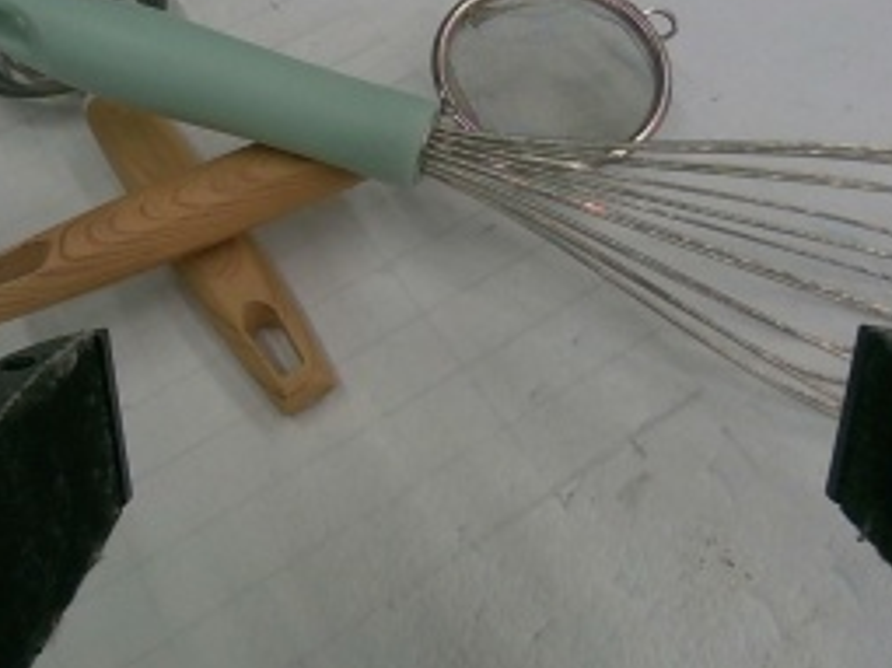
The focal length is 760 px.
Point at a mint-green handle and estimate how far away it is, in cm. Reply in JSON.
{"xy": [134, 57], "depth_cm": 18.2}
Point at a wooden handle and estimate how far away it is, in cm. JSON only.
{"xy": [253, 183], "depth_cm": 19.1}
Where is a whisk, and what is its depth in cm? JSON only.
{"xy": [778, 243], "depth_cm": 21.2}
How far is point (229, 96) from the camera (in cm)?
18.1
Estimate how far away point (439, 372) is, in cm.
20.0
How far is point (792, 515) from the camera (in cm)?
17.7
